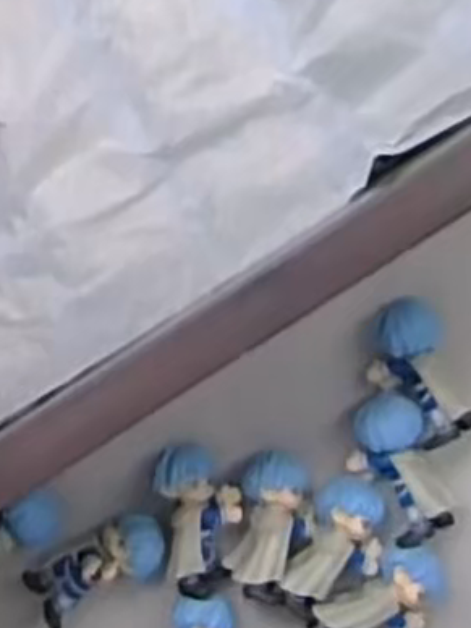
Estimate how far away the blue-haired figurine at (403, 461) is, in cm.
48.3
